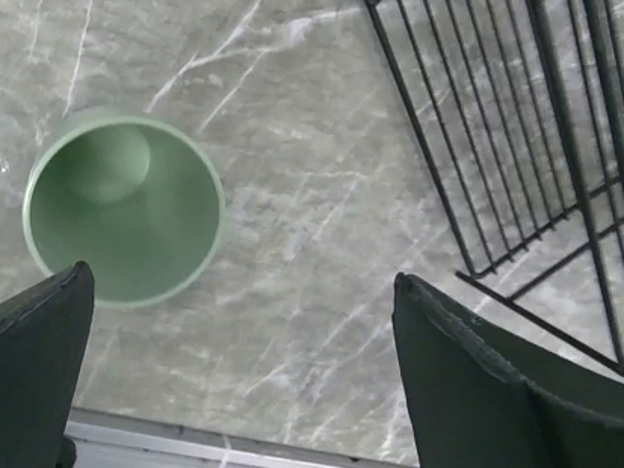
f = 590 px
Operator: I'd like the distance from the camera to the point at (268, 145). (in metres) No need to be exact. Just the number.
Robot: 0.35
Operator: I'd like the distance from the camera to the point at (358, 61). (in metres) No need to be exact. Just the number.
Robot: 0.36
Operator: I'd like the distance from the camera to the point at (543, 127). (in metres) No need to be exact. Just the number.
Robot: 0.43
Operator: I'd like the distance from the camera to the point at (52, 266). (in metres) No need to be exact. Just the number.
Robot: 0.22
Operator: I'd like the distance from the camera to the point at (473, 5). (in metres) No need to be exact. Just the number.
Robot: 0.37
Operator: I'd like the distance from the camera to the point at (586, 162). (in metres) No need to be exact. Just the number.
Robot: 0.46
